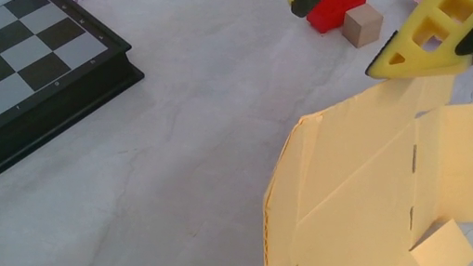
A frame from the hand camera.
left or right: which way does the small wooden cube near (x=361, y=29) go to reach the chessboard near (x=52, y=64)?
left
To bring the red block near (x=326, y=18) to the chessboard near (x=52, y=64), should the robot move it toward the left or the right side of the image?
left
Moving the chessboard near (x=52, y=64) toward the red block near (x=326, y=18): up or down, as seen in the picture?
up
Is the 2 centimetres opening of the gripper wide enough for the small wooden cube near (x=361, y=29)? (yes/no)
no
